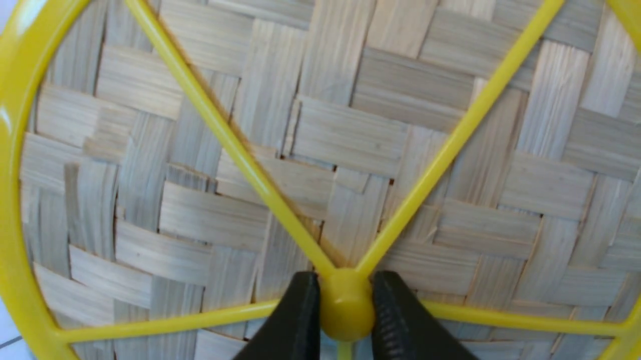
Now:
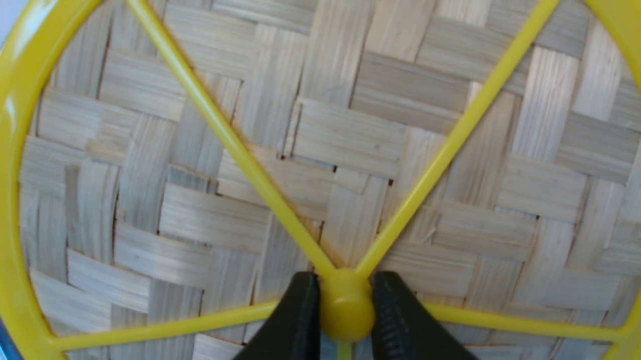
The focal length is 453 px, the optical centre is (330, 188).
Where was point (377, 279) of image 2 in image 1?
on the gripper
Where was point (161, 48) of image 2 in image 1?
moved
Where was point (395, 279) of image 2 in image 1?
on the gripper
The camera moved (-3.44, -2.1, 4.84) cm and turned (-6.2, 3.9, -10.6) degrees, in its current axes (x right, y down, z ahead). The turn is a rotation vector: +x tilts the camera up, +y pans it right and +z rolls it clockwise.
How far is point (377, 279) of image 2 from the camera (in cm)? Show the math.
Same point in image 1: it moves with the camera, so can't triangulate
Depth by eye ≈ 10.9 cm
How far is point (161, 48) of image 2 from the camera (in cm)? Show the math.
Same point in image 1: it moved, so can't triangulate
Depth by eye ≈ 11.4 cm
